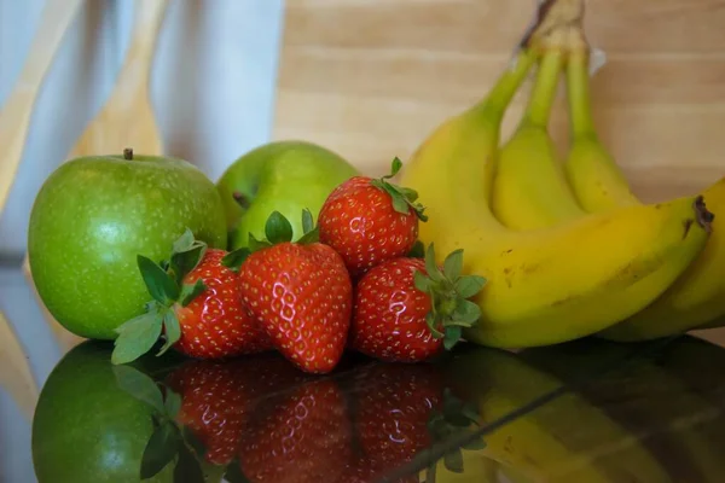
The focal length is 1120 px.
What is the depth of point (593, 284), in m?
0.390
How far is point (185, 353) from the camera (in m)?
0.421
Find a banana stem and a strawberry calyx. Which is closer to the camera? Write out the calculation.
Banana stem: at (579, 95), depth ≈ 50.6 cm
Strawberry calyx: at (161, 300), depth ≈ 40.0 cm
Comparison: 40.0 < 50.6
Closer: strawberry calyx
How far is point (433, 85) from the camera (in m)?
0.611
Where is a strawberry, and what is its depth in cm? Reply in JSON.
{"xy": [297, 294], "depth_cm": 38.1}
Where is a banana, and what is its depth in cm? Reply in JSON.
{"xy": [534, 162], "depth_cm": 48.5}
